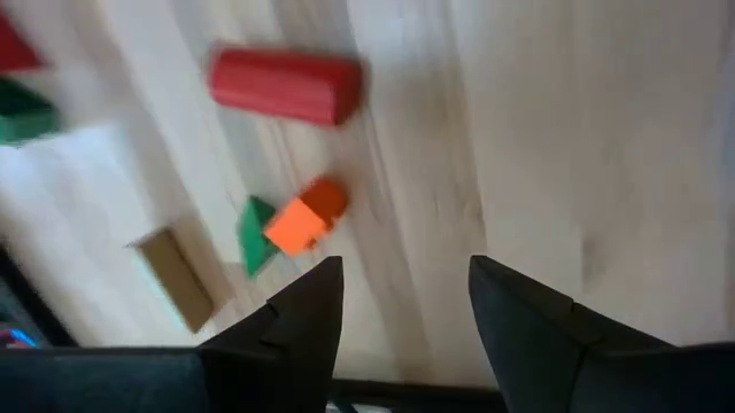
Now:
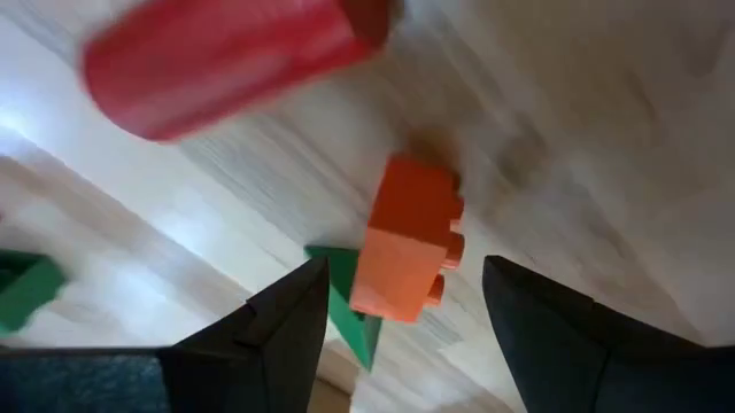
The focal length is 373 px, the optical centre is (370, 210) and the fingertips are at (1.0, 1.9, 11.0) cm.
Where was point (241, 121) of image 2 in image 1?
[262, 116]
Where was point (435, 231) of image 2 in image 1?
[326, 216]
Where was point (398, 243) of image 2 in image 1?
[307, 212]
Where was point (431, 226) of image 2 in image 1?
[323, 211]
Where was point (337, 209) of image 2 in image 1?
[280, 181]
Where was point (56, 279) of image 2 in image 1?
[53, 124]
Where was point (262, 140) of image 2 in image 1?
[265, 129]
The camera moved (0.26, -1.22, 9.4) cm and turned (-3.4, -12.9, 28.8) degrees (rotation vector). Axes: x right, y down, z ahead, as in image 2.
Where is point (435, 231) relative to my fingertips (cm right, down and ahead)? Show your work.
Match in image 1: (326, 216)
Lens distortion: small
With the camera's turn undone = (326, 216) rotated by (3.4, 12.9, -28.8) degrees = (410, 194)
Shift in y = 194 - 231 = -37 px
Pixels from centre = 194 - 210 = -16 px
Depth = (focal length · move down - pixels from centre · move ahead) / shift = (373 · (-1.22) - (-16) · 9.4) / (-37) = (-455.06 - (-150.4)) / (-37) = -304.66 / (-37) = 8.2 cm
Right of the camera = (x - centre x) · depth / focal length = (435 - 370) · 8.2 / 373 = 1.4 cm
Down from the camera = (y - centre y) · depth / focal length = (231 - 210) · 8.2 / 373 = 0.5 cm
From the fingertips = (right, down, depth) - fingertips = (1.4, 0.5, 8.2) - (1.0, 1.9, 11.0) = (0.4, -1.4, -2.8) cm
Between the fingers? no
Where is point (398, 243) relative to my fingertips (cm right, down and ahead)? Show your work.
Match in image 1: (307, 212)
Lens distortion: small
With the camera's turn undone = (307, 212) rotated by (3.4, 12.9, -28.8) degrees = (391, 200)
Shift in y = 200 - 243 = -43 px
Pixels from centre = 200 - 210 = -10 px
Depth = (focal length · move down - pixels from centre · move ahead) / shift = (373 · (-1.22) - (-10) · 9.4) / (-43) = (-455.06 - (-94)) / (-43) = -361.06 / (-43) = 8.4 cm
Right of the camera = (x - centre x) · depth / focal length = (398 - 370) · 8.4 / 373 = 0.6 cm
Down from the camera = (y - centre y) · depth / focal length = (243 - 210) · 8.4 / 373 = 0.7 cm
From the fingertips = (right, down, depth) - fingertips = (0.6, 0.7, 8.4) - (1.0, 1.9, 11.0) = (-0.4, -1.2, -2.6) cm
Between the fingers? no
